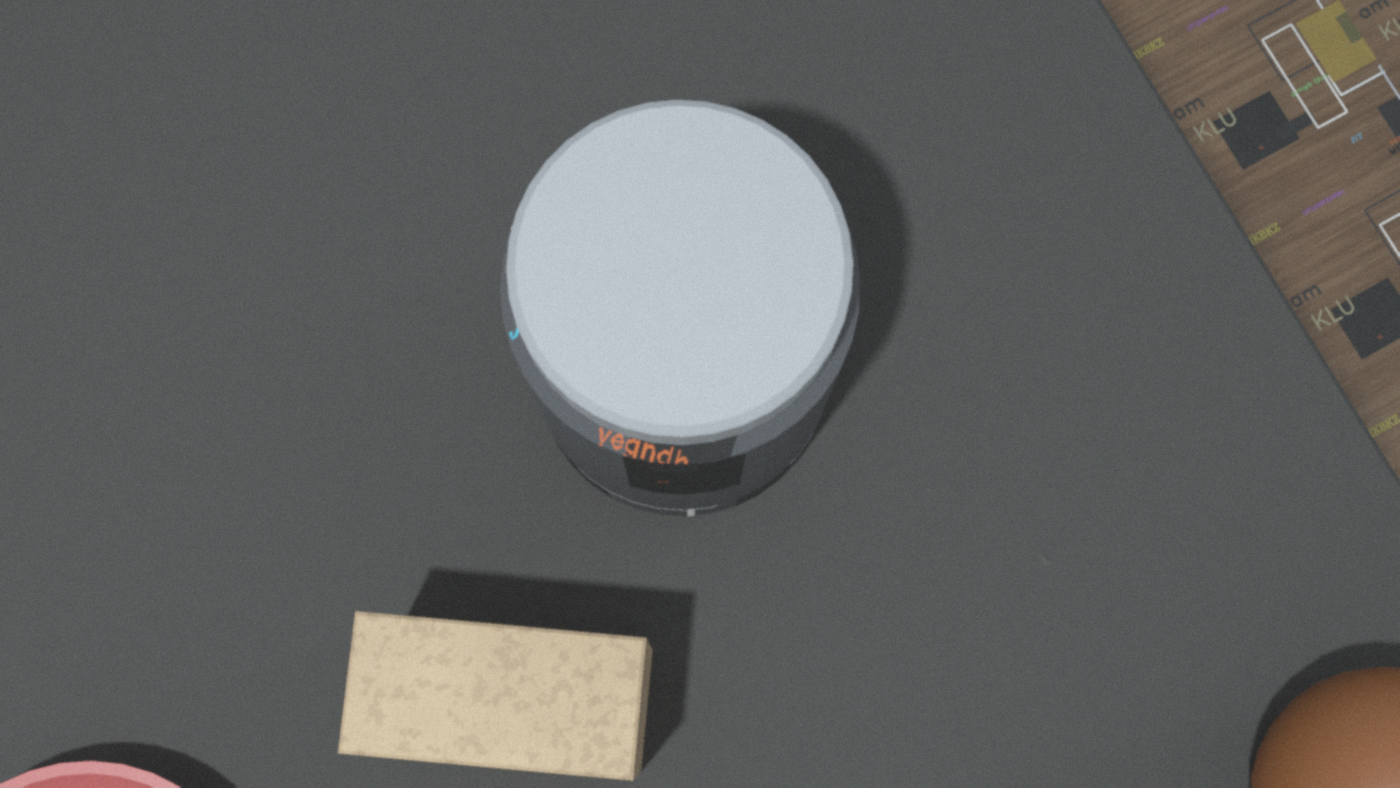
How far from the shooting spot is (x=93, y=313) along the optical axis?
1.673 feet

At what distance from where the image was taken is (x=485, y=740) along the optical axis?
421 mm

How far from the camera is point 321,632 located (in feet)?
1.624

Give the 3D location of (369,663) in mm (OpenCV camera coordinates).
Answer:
(-76, 62, 424)

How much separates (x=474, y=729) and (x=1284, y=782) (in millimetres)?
193

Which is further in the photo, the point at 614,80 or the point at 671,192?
the point at 614,80

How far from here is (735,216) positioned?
38.4cm

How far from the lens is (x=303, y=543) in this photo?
0.499 m

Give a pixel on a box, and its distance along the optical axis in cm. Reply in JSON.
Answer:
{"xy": [496, 696], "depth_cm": 42.3}

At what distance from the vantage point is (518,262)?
0.382 meters

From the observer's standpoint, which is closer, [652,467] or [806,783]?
[652,467]

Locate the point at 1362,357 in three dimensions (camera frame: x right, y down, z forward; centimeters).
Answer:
(45.7, -2.5, 127.8)

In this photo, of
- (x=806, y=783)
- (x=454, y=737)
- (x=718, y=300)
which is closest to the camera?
(x=718, y=300)

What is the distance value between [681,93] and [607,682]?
18.1 cm

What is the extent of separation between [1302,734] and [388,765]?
232 millimetres

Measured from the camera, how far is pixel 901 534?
19.69 inches

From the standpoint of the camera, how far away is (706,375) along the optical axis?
378 mm

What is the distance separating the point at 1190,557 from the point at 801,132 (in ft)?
0.519
